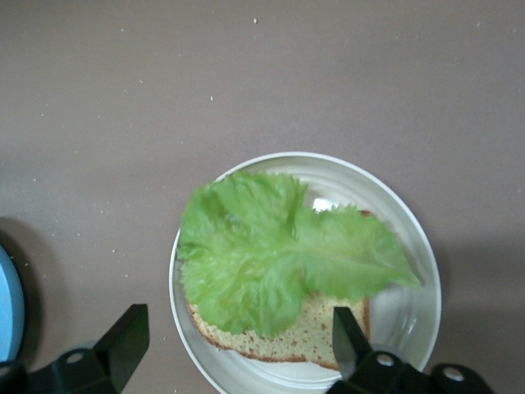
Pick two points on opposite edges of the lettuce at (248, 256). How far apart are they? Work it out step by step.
Physical span ≈ 14.9 cm
Opposite edges: (182, 280), (362, 216)
Apparent span = √((362 - 182)² + (280 - 216)²) = 191 px
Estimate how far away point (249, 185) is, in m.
0.219
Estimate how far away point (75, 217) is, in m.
0.330
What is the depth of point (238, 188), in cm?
22.1
